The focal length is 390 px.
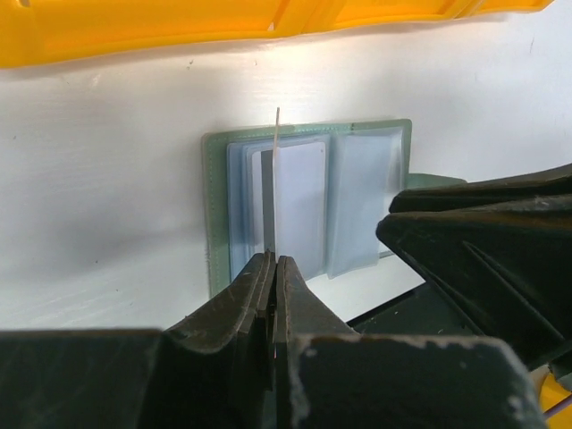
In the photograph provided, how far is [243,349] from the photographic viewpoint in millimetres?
66

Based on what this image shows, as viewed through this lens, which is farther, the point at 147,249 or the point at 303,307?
the point at 147,249

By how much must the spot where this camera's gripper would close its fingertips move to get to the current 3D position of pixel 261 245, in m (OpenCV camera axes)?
(-0.011, 0.000, 0.081)

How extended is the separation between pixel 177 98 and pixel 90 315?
113 mm

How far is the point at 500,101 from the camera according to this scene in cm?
36.3

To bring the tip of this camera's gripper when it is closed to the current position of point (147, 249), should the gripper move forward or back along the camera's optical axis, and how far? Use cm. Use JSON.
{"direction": "forward", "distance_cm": 4.6}

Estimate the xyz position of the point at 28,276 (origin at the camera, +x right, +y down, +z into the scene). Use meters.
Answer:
(-0.111, 0.027, 0.166)

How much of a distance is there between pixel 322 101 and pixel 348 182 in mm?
59

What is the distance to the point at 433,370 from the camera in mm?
31

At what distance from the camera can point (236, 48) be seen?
0.195 meters

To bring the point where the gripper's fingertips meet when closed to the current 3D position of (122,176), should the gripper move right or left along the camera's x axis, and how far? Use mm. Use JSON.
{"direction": "left", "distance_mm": 72}

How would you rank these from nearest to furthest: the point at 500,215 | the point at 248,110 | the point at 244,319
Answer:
the point at 244,319
the point at 500,215
the point at 248,110

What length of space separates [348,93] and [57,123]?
16.5 centimetres

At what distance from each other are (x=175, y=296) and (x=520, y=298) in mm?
165

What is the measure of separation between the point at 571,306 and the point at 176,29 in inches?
6.98

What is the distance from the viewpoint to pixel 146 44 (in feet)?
0.469

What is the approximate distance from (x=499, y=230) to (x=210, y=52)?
0.495ft

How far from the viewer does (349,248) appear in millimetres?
281

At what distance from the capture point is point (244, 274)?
115 mm

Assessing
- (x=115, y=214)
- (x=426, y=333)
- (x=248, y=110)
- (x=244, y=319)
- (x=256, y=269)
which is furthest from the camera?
(x=426, y=333)

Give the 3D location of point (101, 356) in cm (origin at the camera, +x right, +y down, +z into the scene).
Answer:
(-1.5, 1.2, 3.2)

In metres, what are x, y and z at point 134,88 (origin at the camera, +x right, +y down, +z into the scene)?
(-0.067, -0.056, 0.172)

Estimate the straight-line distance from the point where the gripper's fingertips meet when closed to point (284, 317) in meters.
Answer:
0.066

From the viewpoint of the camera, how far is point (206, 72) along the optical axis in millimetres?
190

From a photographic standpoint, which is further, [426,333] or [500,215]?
[426,333]

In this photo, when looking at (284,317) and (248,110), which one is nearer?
(284,317)

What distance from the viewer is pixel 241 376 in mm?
63
